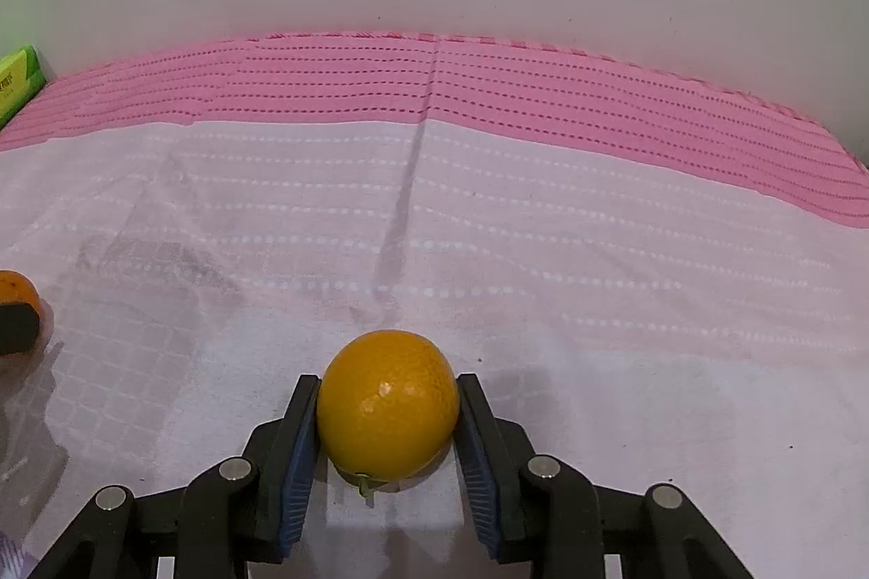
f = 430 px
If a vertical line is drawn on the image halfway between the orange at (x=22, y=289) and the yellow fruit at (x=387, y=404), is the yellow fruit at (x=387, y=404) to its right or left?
Right.

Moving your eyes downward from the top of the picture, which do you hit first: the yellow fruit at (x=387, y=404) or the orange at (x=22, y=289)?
The orange.

